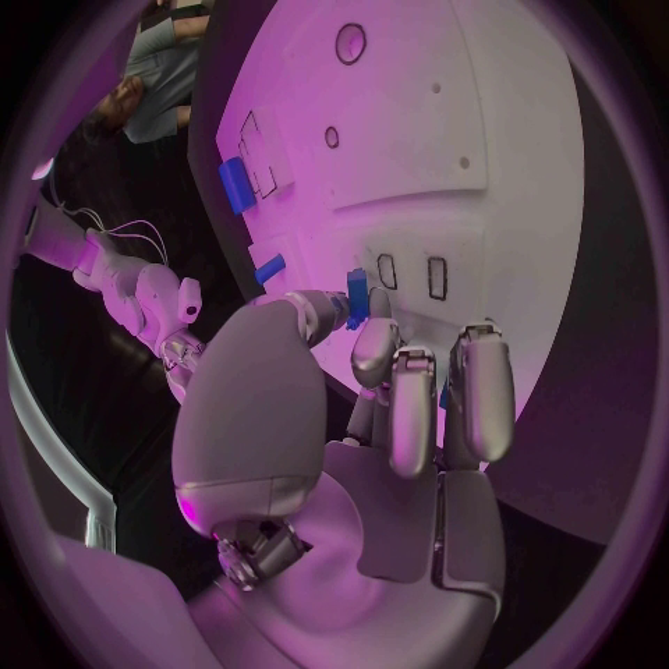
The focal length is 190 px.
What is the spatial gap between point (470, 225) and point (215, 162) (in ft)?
1.133

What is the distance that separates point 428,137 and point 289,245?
0.528ft

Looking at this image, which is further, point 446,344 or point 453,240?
point 446,344

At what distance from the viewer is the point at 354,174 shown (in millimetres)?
107

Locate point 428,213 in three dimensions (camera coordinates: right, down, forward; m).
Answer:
(0.052, -0.056, 0.094)

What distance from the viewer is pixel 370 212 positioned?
0.120 m

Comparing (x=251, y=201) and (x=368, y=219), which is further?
(x=251, y=201)

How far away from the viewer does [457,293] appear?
10.2 cm

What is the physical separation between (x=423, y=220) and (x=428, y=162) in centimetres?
2.8

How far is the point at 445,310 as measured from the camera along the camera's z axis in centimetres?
11.3

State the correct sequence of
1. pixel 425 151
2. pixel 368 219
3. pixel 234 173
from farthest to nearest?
pixel 234 173 → pixel 368 219 → pixel 425 151

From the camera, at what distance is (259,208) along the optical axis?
0.691 feet

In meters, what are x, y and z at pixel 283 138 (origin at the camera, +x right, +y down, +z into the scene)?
(-0.047, -0.139, 0.129)

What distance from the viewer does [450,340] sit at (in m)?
0.125

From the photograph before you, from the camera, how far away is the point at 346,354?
0.260m

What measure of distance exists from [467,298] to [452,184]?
0.054 m

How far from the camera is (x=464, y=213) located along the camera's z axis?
0.262 feet

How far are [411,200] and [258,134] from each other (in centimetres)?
14.1

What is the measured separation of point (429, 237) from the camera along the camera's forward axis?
3.88 inches

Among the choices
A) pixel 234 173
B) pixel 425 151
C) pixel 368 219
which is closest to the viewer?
pixel 425 151

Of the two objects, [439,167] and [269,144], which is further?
[269,144]

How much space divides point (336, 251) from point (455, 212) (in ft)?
0.327

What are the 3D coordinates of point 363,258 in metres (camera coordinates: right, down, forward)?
(0.020, -0.048, 0.141)
